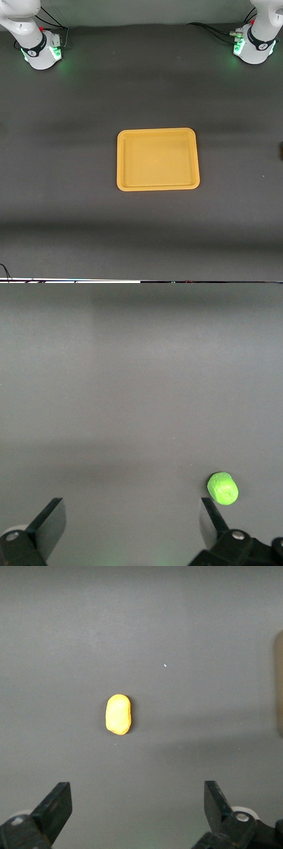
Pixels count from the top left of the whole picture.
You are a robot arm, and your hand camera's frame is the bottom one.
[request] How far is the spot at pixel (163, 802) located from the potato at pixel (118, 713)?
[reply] 26.7cm
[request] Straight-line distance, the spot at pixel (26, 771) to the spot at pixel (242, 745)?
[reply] 54.2cm
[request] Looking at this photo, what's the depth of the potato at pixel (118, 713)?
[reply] 49.9cm
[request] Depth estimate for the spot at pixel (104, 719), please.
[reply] 55.4cm
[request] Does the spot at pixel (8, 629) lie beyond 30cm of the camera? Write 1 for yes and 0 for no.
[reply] 1
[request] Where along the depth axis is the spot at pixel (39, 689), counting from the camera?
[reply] 54.9cm
